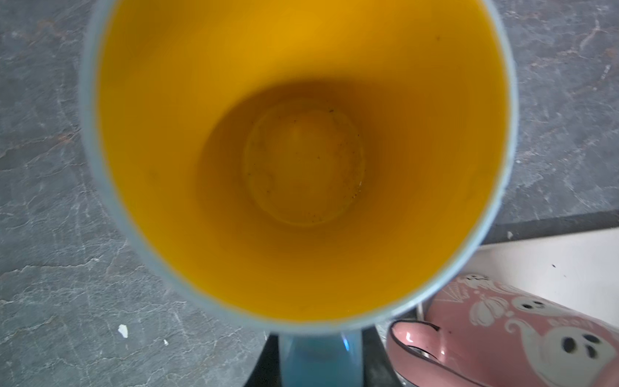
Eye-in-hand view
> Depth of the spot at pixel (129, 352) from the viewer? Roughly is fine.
around 21 cm
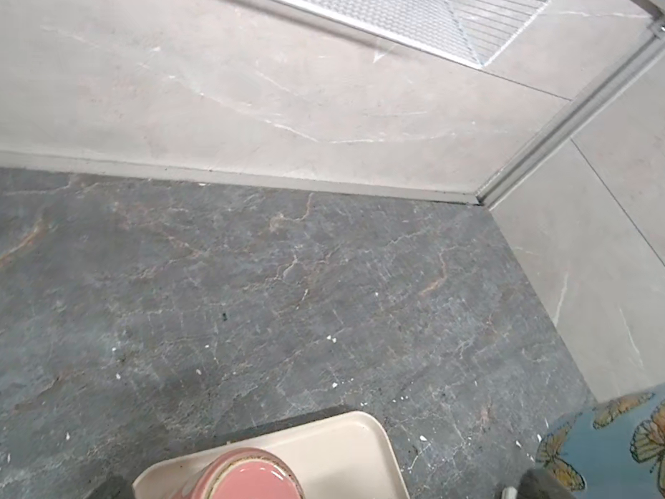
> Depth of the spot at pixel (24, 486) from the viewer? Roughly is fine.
around 36 cm
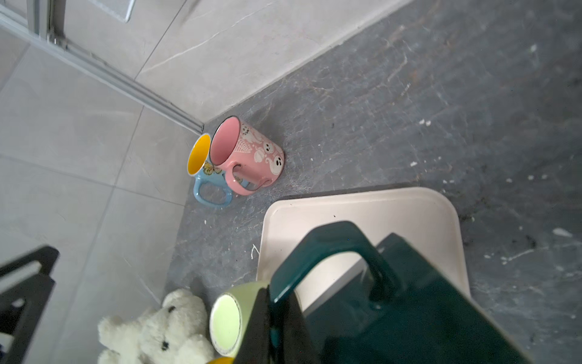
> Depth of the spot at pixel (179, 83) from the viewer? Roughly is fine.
around 62 cm
